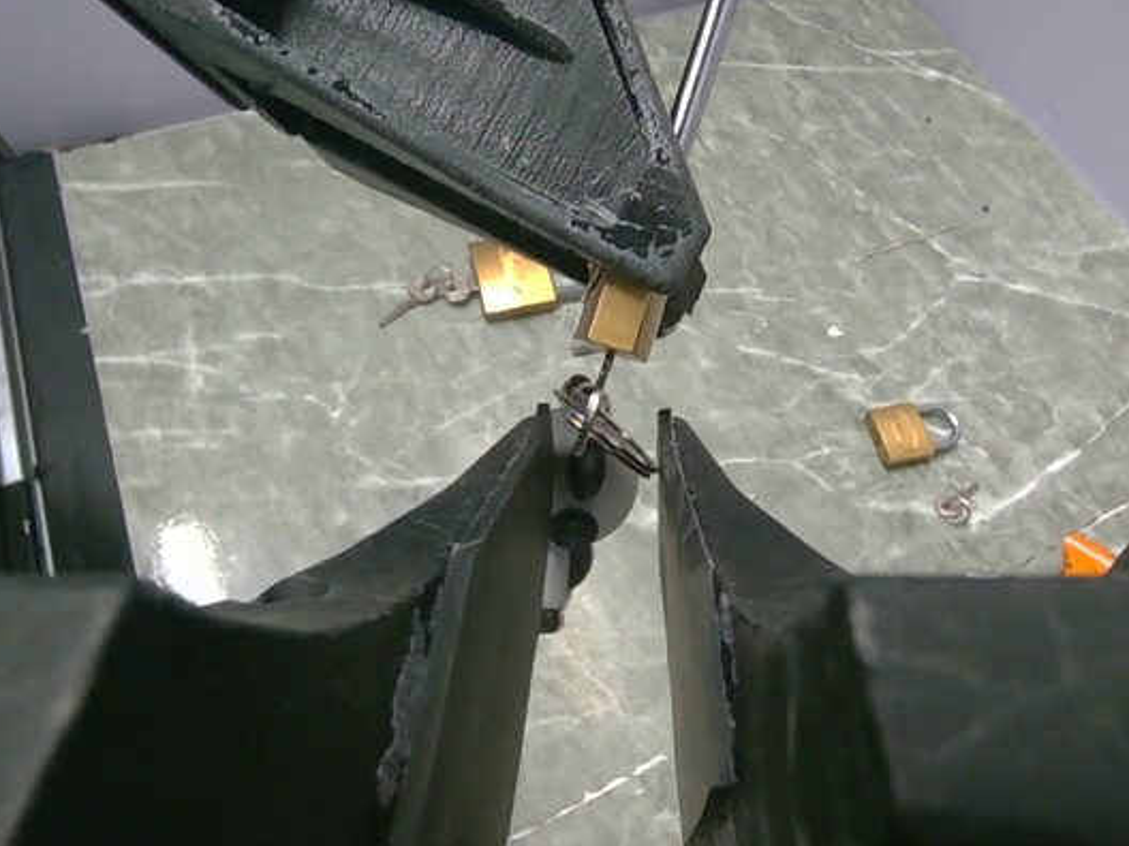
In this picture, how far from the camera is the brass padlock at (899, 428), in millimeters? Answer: Roughly 515 millimetres from the viewpoint.
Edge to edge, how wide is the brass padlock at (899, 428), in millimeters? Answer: About 35 millimetres, judging by the image.
